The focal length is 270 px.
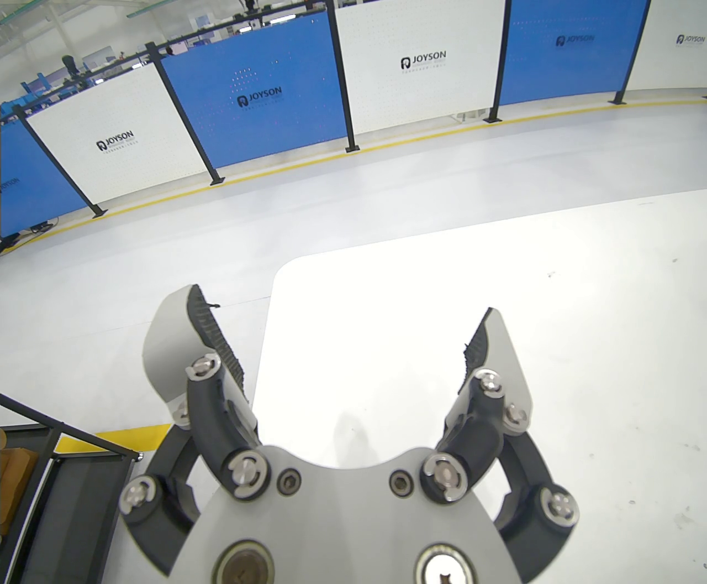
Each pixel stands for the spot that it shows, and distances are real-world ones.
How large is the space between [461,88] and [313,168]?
1.479 metres

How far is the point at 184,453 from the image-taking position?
81mm

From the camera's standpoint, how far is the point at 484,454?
6.5 centimetres

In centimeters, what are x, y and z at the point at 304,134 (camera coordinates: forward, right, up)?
(251.4, -38.6, 158.5)

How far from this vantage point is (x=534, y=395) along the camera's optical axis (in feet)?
0.806

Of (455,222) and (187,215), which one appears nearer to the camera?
(455,222)

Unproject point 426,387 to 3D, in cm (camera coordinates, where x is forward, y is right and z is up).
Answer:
(27.0, 8.5, -9.2)

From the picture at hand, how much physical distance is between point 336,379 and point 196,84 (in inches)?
119.57

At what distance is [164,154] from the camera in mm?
2630

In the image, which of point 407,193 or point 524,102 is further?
point 524,102

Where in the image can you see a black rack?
[66,459]

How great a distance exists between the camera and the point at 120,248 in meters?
2.211

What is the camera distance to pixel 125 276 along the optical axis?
188.7 cm

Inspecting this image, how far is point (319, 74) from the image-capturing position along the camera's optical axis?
84.50 inches

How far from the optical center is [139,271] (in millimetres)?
1901

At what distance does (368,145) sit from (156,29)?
7.811 ft

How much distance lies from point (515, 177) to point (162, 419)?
2.438 m

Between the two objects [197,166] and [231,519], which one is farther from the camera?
[197,166]
